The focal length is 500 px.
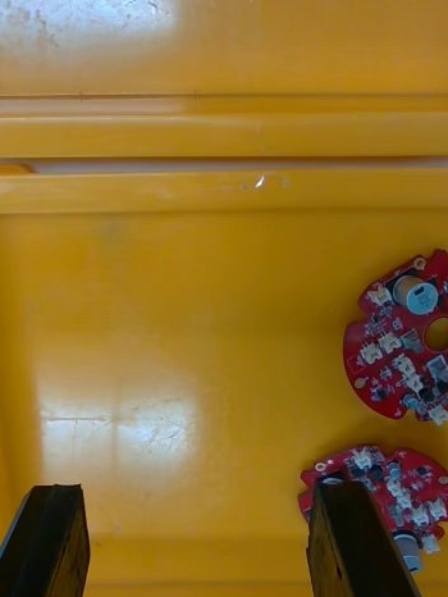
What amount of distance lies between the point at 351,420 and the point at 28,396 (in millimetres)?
188

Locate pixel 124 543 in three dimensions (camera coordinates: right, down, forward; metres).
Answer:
(-0.065, 0.160, 0.337)

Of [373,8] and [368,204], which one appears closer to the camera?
[368,204]

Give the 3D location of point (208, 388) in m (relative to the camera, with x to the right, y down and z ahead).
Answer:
(-0.009, 0.051, 0.290)

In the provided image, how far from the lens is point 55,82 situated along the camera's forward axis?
8.81 inches

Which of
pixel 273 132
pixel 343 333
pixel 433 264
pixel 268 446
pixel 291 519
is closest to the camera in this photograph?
pixel 273 132

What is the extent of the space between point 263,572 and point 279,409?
0.130 m

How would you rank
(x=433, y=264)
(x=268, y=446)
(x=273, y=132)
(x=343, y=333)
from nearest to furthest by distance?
(x=273, y=132) < (x=433, y=264) < (x=343, y=333) < (x=268, y=446)

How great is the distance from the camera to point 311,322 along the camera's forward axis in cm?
27.4

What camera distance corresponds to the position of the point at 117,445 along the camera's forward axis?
305mm

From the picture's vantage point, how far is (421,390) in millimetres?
277

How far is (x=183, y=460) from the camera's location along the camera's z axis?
310 mm

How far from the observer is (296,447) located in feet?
1.008

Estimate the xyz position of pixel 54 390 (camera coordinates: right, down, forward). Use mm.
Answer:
(-98, 53, 290)

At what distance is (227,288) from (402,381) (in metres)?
0.105

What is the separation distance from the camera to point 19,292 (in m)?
0.265

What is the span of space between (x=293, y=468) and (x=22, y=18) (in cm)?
28.2

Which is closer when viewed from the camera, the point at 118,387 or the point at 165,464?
the point at 118,387

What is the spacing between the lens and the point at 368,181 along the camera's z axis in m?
0.181

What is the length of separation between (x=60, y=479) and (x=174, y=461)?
0.074m

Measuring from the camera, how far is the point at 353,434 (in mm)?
304

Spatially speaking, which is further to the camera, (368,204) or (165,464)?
(165,464)

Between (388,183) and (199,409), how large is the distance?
0.171 meters
